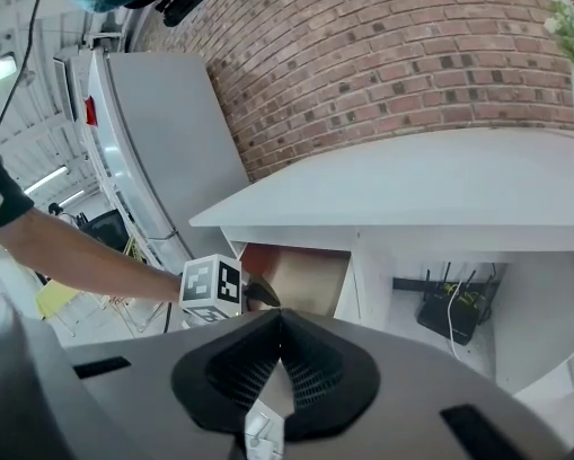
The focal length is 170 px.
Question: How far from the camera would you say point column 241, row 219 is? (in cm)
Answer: 23.1 centimeters.

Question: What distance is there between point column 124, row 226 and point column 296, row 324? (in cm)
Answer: 178.6 centimeters.

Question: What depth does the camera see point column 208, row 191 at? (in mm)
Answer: 742 millimeters.

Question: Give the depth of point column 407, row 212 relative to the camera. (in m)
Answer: 0.113 meters.

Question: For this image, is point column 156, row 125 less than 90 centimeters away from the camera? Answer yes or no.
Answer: Yes.

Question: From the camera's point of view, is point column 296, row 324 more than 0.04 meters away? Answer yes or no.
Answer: Yes.

